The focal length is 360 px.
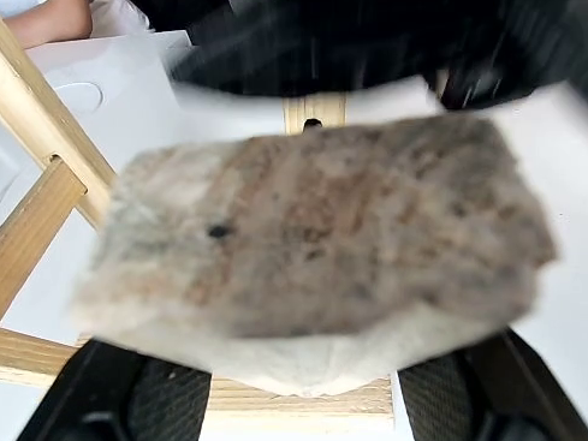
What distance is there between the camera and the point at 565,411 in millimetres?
54

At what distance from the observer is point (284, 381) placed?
62 mm

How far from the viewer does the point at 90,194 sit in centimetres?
21.0

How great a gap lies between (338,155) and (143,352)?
0.046 m

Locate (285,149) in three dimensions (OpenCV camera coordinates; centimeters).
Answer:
(-0.2, -1.4, 7.0)

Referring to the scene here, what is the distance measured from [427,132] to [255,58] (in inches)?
1.73

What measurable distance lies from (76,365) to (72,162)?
17.5cm

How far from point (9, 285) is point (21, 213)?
3.5 centimetres

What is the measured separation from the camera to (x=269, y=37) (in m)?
0.085

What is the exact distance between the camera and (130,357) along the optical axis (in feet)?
0.187

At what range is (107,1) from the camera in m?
0.905

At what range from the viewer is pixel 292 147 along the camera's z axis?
7.0 centimetres

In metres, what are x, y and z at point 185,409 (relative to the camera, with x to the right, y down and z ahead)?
(-0.021, 0.036, 0.069)

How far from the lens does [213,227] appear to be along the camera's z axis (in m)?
0.059

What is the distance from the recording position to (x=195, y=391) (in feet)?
0.236

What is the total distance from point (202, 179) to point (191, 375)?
0.037 meters

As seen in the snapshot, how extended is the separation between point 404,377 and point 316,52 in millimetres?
77

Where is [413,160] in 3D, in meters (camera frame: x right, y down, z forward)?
(0.020, -0.010, 0.063)
